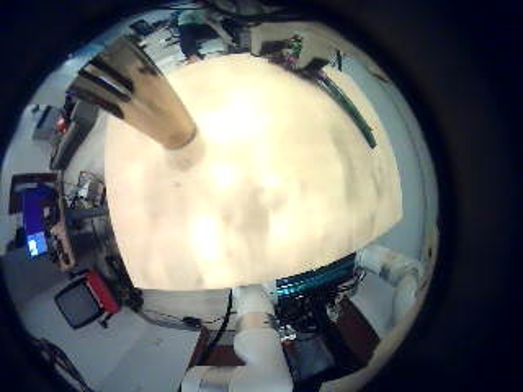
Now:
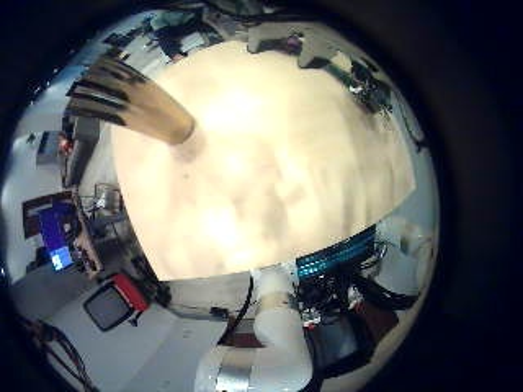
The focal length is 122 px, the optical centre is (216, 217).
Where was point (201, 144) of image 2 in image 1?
[198, 154]
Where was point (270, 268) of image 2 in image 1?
[250, 288]
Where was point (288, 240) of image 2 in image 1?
[270, 262]
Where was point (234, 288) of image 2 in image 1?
[209, 299]
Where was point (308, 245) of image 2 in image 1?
[289, 269]
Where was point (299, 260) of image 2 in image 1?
[279, 281]
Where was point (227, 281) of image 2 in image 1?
[204, 292]
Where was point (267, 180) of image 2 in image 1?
[258, 201]
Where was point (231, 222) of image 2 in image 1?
[216, 238]
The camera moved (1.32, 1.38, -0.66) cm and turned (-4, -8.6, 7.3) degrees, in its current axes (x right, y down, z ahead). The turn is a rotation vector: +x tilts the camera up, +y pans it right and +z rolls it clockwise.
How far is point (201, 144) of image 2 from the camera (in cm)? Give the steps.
In image 1: (198, 154)
Lens distortion: too large to triangulate
Depth by eye ≈ 27.7 cm
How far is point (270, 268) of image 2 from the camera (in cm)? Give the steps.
In image 1: (250, 288)
Lens distortion: too large to triangulate
Depth by eye ≈ 31.3 cm
